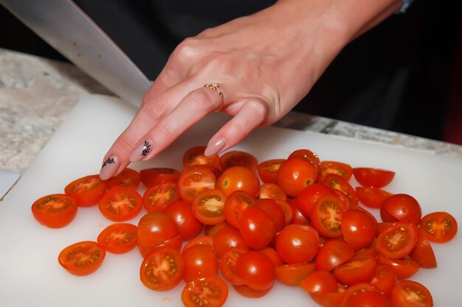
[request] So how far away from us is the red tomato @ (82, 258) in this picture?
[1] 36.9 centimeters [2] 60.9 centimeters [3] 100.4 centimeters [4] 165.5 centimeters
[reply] 2
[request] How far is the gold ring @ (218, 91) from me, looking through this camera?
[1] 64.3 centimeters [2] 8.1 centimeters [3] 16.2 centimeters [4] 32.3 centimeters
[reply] 1
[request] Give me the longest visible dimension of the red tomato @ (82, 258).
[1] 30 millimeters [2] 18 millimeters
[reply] 1
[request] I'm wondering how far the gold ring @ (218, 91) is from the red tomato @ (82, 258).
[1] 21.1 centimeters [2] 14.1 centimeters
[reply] 2
